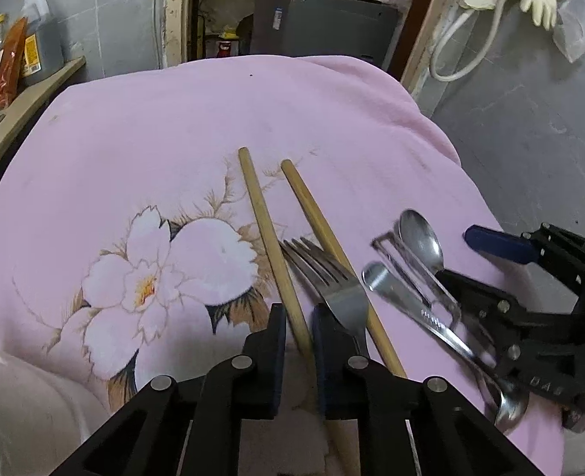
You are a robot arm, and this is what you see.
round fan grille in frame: no
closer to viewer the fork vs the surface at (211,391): the surface at (211,391)
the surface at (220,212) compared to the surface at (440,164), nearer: the surface at (220,212)
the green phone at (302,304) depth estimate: not visible
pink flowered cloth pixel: (158,135)
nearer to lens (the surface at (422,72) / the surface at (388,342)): the surface at (388,342)
